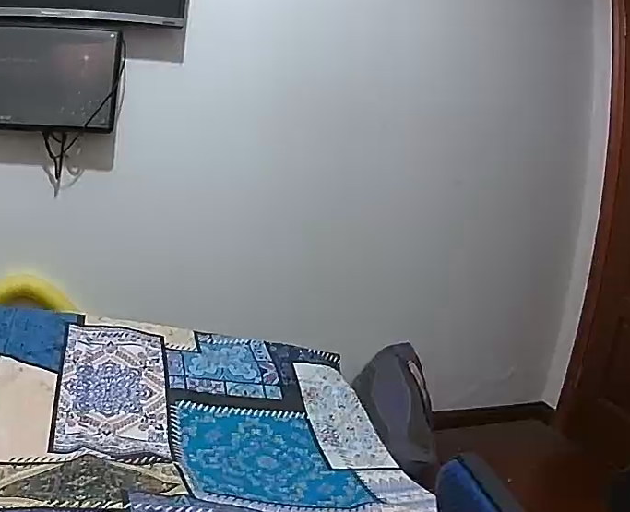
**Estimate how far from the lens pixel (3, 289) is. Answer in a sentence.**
Looking through the camera, pixel (3, 289) is about 1421 millimeters away.

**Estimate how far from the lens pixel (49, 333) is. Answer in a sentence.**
Looking through the camera, pixel (49, 333) is about 842 millimeters away.

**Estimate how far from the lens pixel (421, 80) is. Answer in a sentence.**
Looking through the camera, pixel (421, 80) is about 1799 millimeters away.

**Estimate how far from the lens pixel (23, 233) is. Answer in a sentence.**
Looking through the camera, pixel (23, 233) is about 1423 millimeters away.

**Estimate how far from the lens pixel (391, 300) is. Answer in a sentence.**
Looking through the camera, pixel (391, 300) is about 1910 millimeters away.

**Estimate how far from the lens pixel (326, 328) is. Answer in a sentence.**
Looking through the camera, pixel (326, 328) is about 1836 millimeters away.

